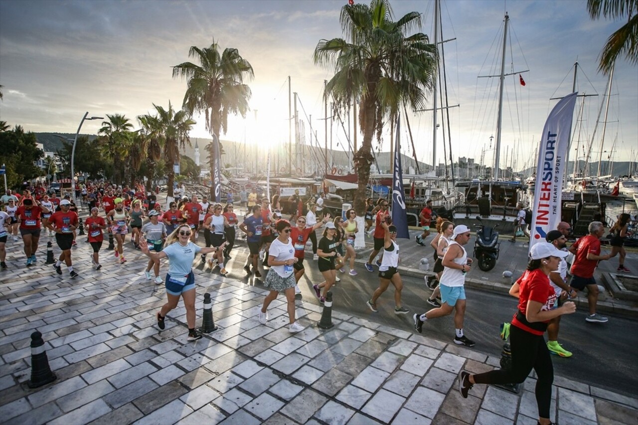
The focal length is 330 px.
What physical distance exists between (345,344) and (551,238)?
346 cm

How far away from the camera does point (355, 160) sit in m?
12.6

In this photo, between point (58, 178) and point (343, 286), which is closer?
point (343, 286)

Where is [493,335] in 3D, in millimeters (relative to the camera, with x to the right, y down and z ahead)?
(3154, 2214, 5934)

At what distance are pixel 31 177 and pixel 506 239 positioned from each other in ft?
156

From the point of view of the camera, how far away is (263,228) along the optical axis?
9.23 meters

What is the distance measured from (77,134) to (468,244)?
2499cm

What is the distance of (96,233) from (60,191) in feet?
116

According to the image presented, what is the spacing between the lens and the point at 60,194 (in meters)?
31.8

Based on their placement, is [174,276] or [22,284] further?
[22,284]

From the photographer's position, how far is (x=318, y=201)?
1970 cm

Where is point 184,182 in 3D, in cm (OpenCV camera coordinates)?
(-2128, -482, 5206)

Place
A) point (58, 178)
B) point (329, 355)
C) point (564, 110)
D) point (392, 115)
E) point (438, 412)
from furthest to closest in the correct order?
point (58, 178), point (392, 115), point (564, 110), point (329, 355), point (438, 412)

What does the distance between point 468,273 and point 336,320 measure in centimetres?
512

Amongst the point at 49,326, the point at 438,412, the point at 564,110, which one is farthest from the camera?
the point at 564,110

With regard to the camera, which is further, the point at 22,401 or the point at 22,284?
the point at 22,284

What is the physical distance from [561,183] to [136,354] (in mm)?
9134

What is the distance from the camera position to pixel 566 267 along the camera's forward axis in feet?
19.5

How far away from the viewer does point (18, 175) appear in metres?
28.9

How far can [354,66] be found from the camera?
11.8 metres

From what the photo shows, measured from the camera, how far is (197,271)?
9.95 meters

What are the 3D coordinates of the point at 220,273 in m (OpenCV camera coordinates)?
(-2.91, 1.80, 9.70)

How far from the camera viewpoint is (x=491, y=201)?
19031 millimetres
